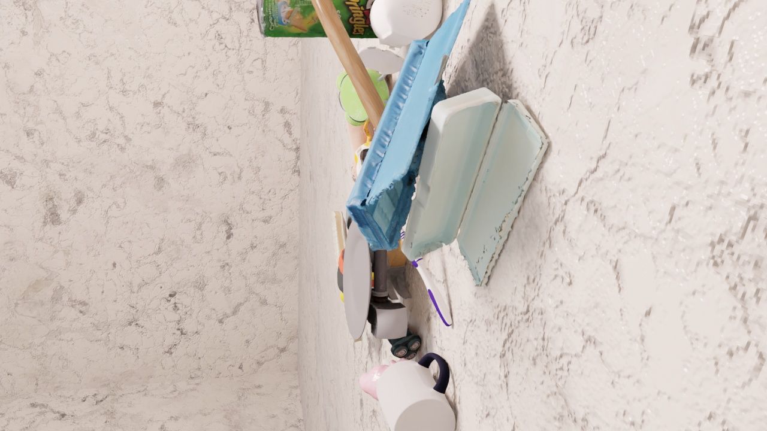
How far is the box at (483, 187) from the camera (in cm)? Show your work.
Opposite edges: (481, 88), (414, 260)
Physical span ≈ 17.6 cm
Span in the image = √((481 − 414)² + (260 − 88)²) = 185 px
Focal length ≈ 550 px
Depth = focal length × physical span ÷ span in the image = 550 × 17.6 ÷ 185 = 52.3 cm
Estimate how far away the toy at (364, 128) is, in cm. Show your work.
Opposite edges: (381, 54), (354, 179)
Physical span ≈ 23.2 cm
Span in the image = √((381 − 354)² + (179 − 54)²) = 128 px
Depth = focal length × physical span ÷ span in the image = 550 × 23.2 ÷ 128 = 99.7 cm
